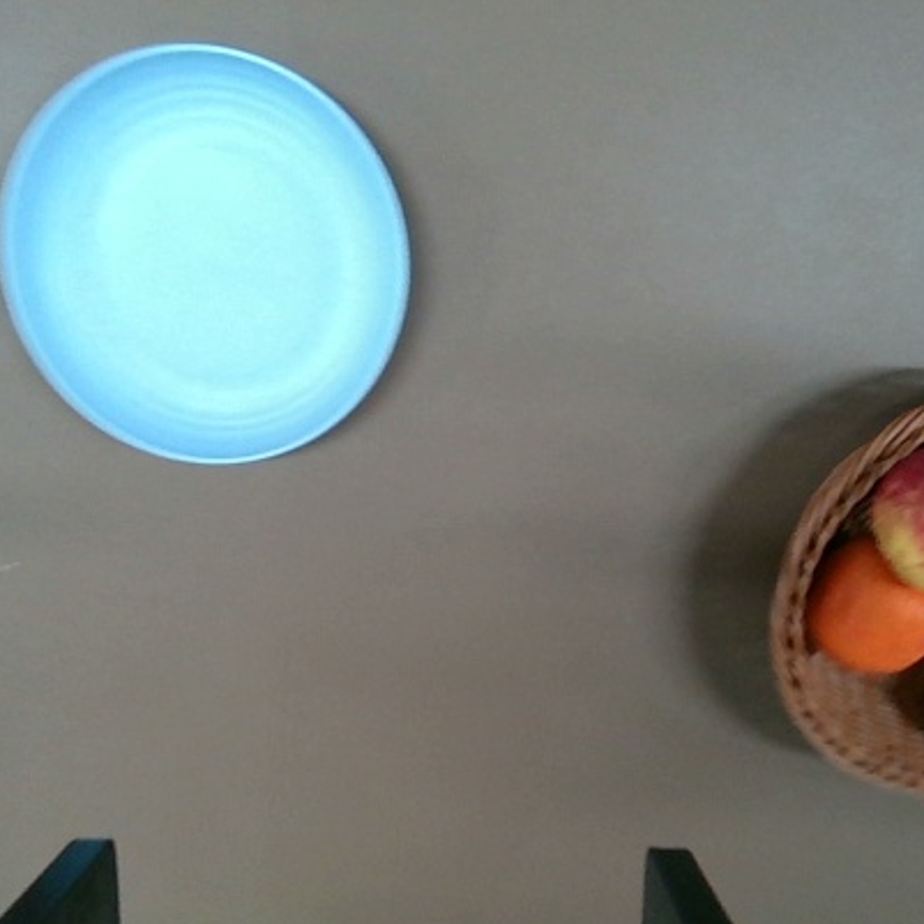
1. Would moving right or moving left take the gripper toward the blue plate @ x=203, y=245?
Left.
2. Which direction, right or left, gets the orange fruit @ x=869, y=618 over to the blue plate @ x=203, y=245?
Left.
3. Regarding the picture, is the blue plate @ x=203, y=245 down or up from the orange fruit @ x=869, y=618?
Up.
